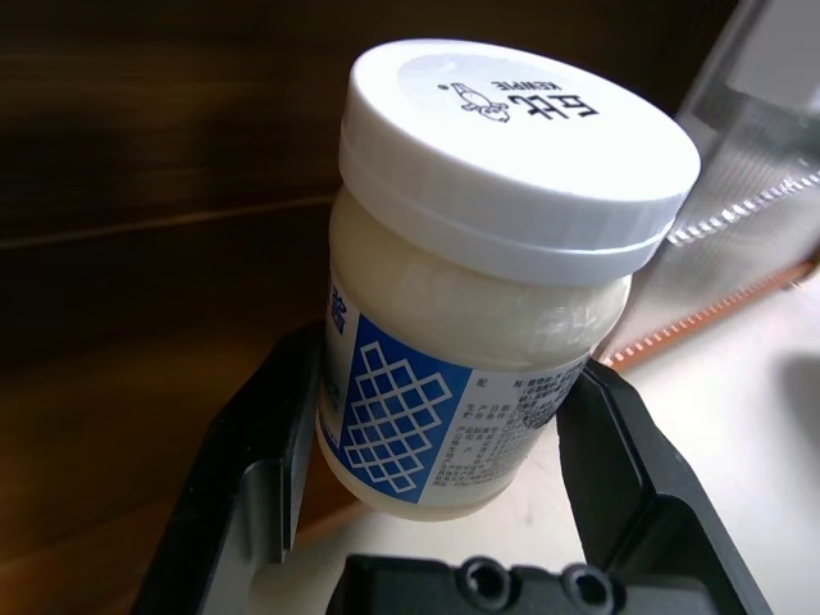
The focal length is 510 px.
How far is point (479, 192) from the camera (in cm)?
5.6
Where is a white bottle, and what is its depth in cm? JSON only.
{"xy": [514, 182], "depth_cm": 5.5}
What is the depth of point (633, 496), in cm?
7.1
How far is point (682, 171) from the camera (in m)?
0.065
